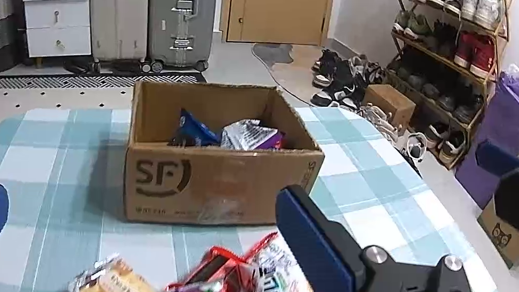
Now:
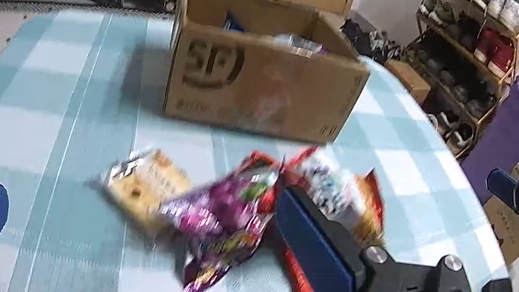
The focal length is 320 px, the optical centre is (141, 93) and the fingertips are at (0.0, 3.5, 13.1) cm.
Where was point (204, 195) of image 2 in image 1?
out of view
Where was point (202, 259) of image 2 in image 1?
out of view
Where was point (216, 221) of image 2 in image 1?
out of view
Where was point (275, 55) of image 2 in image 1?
[221, 160]
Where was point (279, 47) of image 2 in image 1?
[224, 153]
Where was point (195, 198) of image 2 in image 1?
out of view
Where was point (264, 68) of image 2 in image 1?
[212, 173]
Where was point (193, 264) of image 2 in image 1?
out of view
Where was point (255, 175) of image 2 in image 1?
[200, 287]
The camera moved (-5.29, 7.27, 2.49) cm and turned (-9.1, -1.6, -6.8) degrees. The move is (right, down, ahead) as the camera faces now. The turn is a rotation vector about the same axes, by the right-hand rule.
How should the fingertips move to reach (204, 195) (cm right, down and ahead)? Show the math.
In image 1: out of view, so can't triangulate
Depth ≈ 25.0 cm
Right of the camera ≈ 5.2 cm
Down from the camera ≈ 8.5 cm
Offset = (right, down, depth) − fingertips = (5.2, 8.5, 25.0) − (0.0, 3.5, 13.1) = (5.2, 5.0, 11.9) cm
Is that point where the fingertips would close? no
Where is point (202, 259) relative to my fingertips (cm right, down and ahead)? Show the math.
In image 1: out of view, so can't triangulate
Depth ≈ 23.8 cm
Right of the camera ≈ 5.1 cm
Down from the camera ≈ 14.0 cm
Offset = (right, down, depth) − fingertips = (5.1, 14.0, 23.8) − (0.0, 3.5, 13.1) = (5.1, 10.5, 10.7) cm
Is that point where the fingertips would close? no
